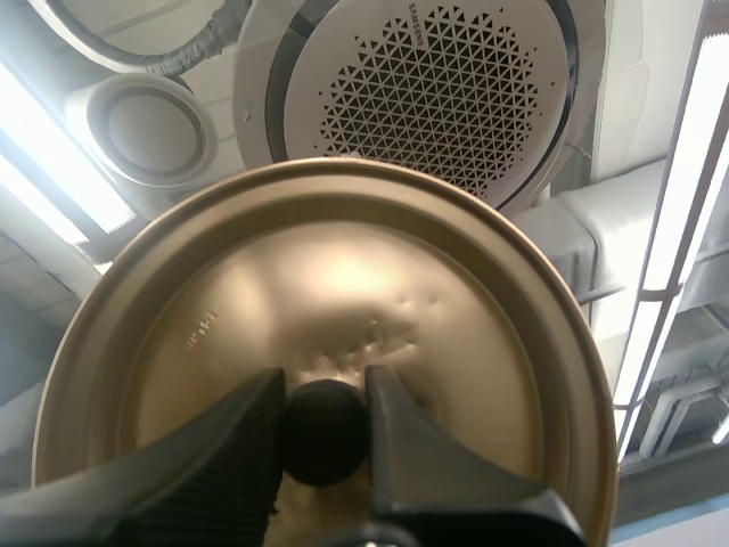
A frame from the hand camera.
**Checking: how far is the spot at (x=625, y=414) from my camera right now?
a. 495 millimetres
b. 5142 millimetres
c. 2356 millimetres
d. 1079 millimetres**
c

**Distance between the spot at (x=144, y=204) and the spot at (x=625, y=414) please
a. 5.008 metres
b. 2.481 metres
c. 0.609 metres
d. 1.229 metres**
b

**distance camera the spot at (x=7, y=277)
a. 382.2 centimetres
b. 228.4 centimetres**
b

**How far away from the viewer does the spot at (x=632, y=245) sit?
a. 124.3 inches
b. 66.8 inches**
b

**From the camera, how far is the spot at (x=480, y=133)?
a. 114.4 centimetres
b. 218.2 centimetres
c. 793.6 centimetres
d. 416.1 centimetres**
a

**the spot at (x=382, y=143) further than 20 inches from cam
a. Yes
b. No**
a

